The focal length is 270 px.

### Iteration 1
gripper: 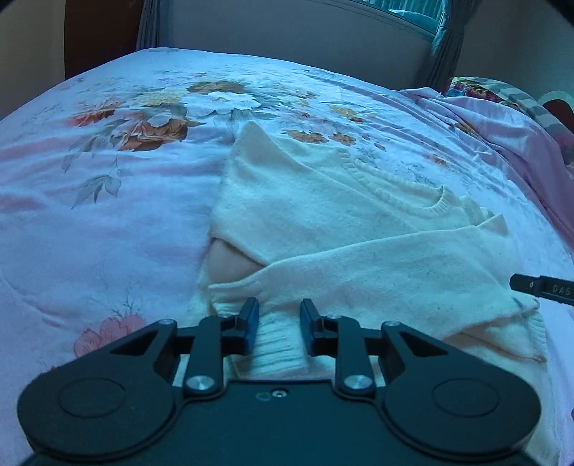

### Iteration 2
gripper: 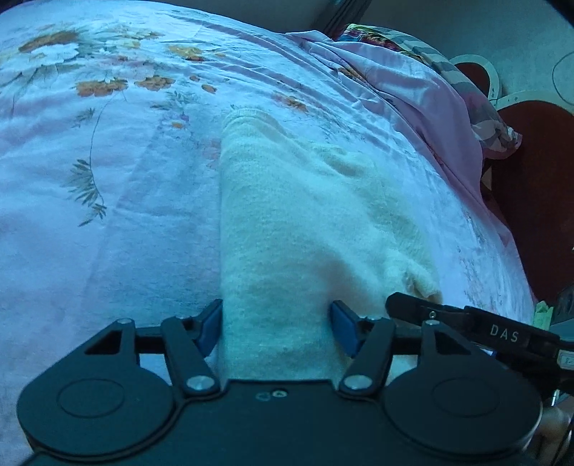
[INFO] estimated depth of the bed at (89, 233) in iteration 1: 182 mm
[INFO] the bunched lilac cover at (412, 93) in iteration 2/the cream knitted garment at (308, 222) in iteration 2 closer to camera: The cream knitted garment
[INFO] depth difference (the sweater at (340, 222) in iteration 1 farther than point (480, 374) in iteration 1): 178 mm
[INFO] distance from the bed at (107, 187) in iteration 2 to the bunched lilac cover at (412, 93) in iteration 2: 727 mm
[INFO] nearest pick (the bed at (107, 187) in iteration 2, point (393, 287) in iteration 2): The bed at (107, 187) in iteration 2
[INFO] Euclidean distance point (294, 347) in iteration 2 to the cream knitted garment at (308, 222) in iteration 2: 84 mm
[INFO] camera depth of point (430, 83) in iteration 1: 1344 mm
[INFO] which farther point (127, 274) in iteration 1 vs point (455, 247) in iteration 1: Point (455, 247) in iteration 1
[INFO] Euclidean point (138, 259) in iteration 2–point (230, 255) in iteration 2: 56 mm
